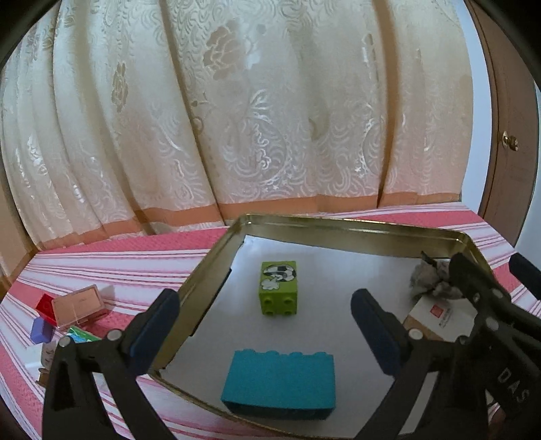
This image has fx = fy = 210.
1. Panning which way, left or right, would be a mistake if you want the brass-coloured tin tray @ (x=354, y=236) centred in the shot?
left
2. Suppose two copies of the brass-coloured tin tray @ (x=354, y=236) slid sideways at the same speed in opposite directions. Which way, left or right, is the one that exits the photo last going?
left
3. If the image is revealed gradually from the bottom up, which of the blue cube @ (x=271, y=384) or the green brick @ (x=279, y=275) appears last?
the green brick
